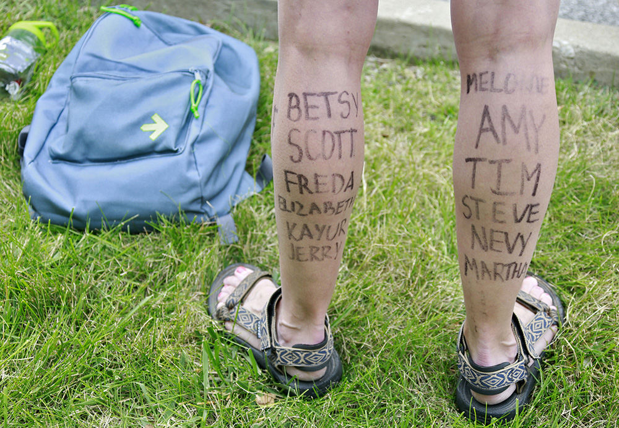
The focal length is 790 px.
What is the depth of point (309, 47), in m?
0.720
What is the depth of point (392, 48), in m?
1.371
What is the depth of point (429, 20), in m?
1.332
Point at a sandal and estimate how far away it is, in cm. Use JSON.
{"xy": [506, 369], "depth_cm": 80.0}
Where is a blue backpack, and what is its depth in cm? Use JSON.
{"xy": [144, 126], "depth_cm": 103.7}
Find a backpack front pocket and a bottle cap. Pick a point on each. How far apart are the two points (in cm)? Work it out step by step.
Backpack front pocket: pixel (126, 117), depth ≈ 103.7 cm
Bottle cap: pixel (38, 31), depth ≈ 122.0 cm
Offset in the image plane ≈ 23.8 cm
Depth offset = 122.0 - 103.7 = 18.3 cm
Total distance = √(offset in the image plane² + depth offset²) = √(23.8² + 18.3²) = 30.0 cm
